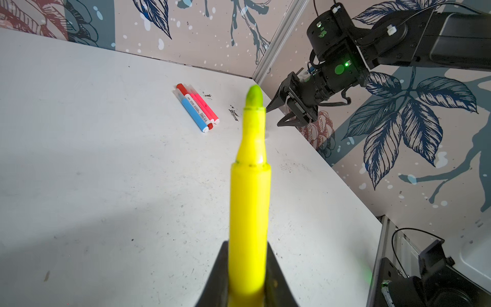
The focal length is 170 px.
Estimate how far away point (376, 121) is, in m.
0.56
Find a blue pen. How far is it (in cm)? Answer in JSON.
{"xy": [185, 101], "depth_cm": 41.3}
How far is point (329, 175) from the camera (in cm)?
56.7
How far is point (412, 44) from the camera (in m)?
0.24
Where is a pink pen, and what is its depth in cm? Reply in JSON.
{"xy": [190, 86], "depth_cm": 46.2}
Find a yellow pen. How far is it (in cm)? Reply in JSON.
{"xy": [251, 170], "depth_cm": 6.1}
